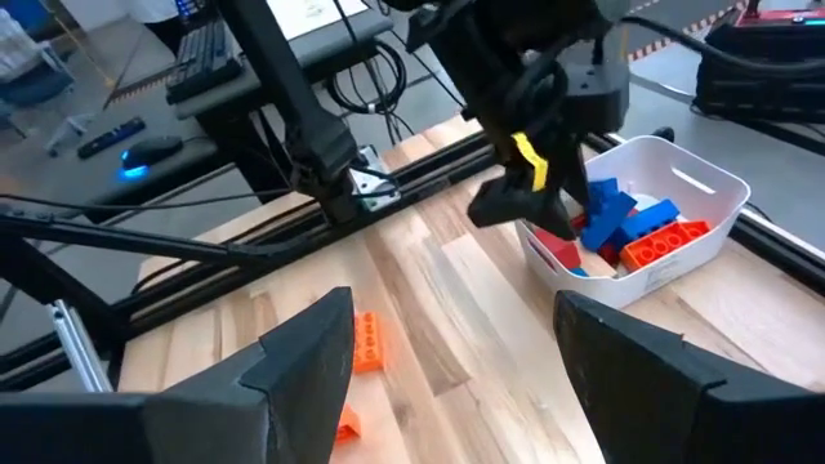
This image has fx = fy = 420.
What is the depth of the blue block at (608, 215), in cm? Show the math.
Physical size ≈ 6.9 cm
Edge pixels: (583, 245), (628, 194)
Apparent size = √((628 - 583)² + (245 - 194)²) = 68 px
Depth = focal length × physical size / apparent size = 420 × 6.9 / 68 = 42.6 cm
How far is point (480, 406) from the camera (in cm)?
39.6
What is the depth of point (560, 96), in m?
0.307
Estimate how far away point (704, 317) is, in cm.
39.9
